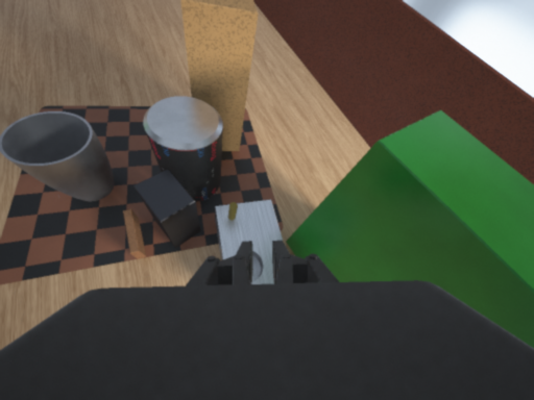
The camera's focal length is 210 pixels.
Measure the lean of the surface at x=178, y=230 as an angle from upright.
0 deg
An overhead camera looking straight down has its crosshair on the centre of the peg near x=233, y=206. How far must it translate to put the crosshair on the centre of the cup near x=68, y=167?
178 millimeters
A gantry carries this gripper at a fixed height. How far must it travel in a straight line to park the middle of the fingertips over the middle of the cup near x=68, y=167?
222 millimeters
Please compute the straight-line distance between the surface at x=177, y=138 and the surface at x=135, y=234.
115 millimeters
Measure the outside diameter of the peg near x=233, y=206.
9 millimeters
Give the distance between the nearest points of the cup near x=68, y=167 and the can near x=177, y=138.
49 millimeters
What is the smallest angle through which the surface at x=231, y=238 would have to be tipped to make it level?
0 deg
